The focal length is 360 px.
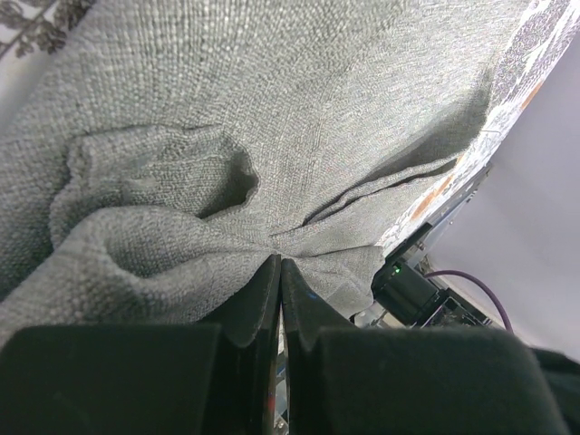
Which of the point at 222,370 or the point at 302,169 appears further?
the point at 302,169

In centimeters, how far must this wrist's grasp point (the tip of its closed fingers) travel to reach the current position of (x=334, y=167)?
4.7

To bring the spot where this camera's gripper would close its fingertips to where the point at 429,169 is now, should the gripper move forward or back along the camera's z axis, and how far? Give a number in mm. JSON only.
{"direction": "forward", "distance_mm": 81}

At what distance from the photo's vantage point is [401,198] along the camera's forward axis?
0.233 m

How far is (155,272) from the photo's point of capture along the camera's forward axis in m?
0.089

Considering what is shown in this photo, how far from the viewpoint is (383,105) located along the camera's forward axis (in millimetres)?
151

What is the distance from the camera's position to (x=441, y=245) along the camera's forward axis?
29.15 inches

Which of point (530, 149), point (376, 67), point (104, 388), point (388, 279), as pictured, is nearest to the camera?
point (104, 388)

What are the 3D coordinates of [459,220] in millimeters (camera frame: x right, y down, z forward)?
(341, 0, 681)

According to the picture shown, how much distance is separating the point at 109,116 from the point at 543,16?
306 mm

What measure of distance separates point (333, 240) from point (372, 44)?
4.24 inches

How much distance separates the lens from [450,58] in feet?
0.558

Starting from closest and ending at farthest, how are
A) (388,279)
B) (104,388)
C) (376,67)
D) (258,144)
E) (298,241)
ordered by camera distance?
(104,388), (258,144), (376,67), (298,241), (388,279)

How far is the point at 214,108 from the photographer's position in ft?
0.264

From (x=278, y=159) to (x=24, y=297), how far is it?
0.251ft

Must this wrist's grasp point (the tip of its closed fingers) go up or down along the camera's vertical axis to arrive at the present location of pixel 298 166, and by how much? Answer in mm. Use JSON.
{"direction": "up", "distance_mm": 37}

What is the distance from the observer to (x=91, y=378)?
0.030 meters

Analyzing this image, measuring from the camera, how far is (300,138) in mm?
116

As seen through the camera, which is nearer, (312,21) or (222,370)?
(222,370)

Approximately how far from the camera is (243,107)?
0.088 metres

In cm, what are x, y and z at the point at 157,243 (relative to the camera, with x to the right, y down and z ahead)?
(-3.0, 0.5, 8.6)

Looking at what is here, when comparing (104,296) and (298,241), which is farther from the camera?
(298,241)

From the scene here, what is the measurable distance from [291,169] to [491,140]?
402 millimetres

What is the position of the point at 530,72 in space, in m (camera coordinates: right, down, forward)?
(0.237, -0.142, 0.336)

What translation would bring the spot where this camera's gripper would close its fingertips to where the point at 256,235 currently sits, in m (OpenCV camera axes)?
(-0.008, -0.013, -0.018)
